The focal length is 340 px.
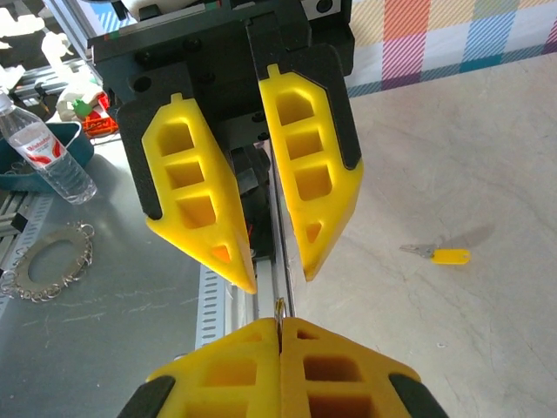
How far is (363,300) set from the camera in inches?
17.47

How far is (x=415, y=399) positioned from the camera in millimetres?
56

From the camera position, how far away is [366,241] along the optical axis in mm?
498

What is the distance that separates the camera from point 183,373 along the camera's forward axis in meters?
0.065

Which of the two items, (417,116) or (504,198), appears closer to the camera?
(504,198)

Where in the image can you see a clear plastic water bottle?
(43, 157)

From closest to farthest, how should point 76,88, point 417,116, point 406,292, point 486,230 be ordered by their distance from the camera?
point 406,292
point 486,230
point 417,116
point 76,88

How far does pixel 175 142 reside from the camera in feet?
0.373

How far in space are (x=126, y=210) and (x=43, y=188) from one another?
0.213 m

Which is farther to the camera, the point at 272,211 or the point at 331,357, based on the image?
the point at 272,211

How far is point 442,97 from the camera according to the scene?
0.662m

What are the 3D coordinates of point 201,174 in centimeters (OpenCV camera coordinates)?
(-2.4, -1.2, 11.2)

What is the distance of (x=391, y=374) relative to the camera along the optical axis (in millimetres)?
63

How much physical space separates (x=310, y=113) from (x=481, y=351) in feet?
1.305

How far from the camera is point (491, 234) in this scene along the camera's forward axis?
1.523 ft

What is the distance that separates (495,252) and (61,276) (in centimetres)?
65.9

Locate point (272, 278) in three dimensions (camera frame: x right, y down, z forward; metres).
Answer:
(-0.002, 0.097, 0.492)

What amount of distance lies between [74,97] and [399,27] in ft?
2.623
